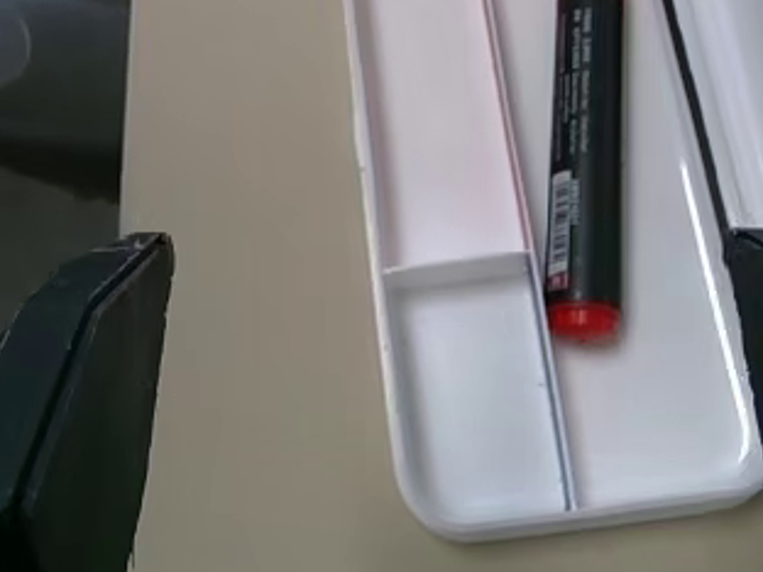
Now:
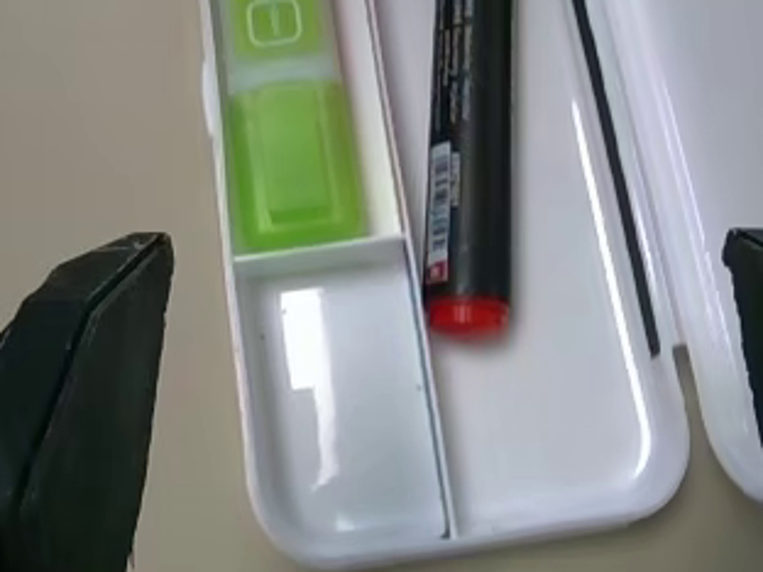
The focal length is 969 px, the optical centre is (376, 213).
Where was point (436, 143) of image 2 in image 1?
[557, 171]
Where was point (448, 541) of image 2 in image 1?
[569, 517]
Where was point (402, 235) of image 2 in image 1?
[526, 251]
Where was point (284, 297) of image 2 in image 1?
[426, 304]
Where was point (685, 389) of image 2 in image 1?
out of view
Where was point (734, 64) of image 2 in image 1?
out of view
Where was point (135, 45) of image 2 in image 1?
[295, 93]
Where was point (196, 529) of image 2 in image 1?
[351, 501]
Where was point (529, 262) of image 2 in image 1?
[639, 275]
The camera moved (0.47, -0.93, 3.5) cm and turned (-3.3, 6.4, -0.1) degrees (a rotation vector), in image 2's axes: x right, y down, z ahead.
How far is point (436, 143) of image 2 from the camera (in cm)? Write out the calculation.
In image 1: (557, 171)
Lens distortion: small
Without the rotation = (557, 171) rotated by (3.3, -6.4, 0.1) degrees = (447, 116)
Parallax in y = 116 - 143 = -27 px
Pixels from centre = 116 - 213 = -97 px
Depth = (focal length * move down - pixels from centre * move ahead) / parallax = (969 * (-0.93) - (-97) * 3.5) / (-27) = (-901.17 - (-339.5)) / (-27) = -561.67 / (-27) = 20.8 cm
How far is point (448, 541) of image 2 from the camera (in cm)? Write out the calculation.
In image 1: (569, 517)
Lens distortion: small
Without the rotation = (569, 517) rotated by (3.3, -6.4, 0.1) degrees = (456, 453)
Parallax in y = 453 - 541 = -88 px
Pixels from centre = 453 - 213 = 240 px
Depth = (focal length * move down - pixels from centre * move ahead) / parallax = (969 * (-0.93) - 240 * 3.5) / (-88) = (-901.17 - 840) / (-88) = -1741.17 / (-88) = 19.8 cm
